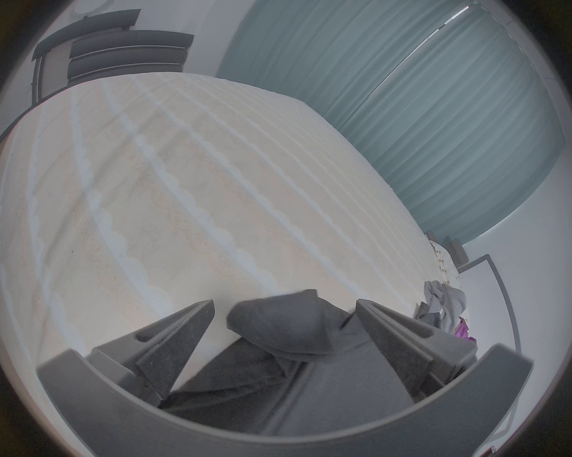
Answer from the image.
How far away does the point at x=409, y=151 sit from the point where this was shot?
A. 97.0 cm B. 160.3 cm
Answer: A.
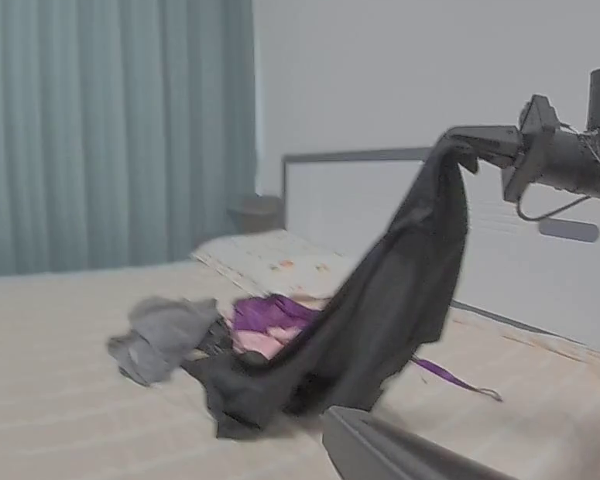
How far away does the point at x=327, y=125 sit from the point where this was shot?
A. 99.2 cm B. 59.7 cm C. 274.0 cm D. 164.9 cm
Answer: D.
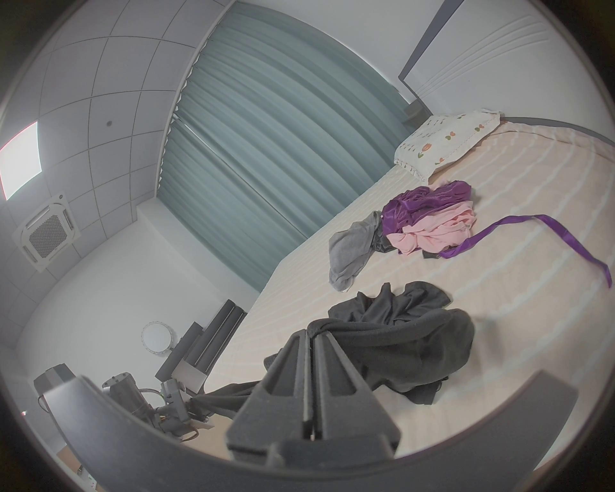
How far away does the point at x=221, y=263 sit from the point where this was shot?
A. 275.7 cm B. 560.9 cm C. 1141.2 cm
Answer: A.
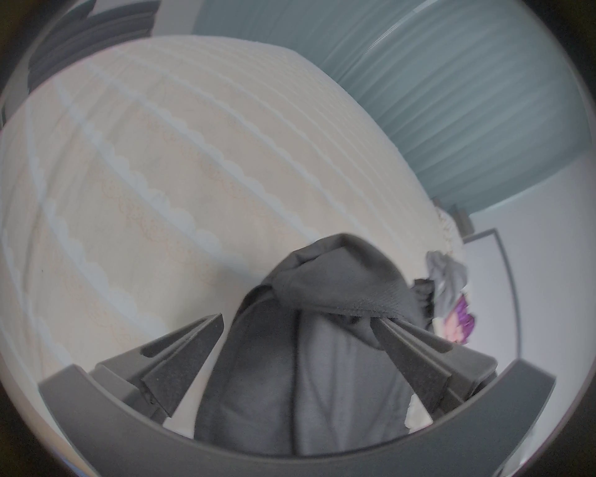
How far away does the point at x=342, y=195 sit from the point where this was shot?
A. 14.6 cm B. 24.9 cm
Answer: B.
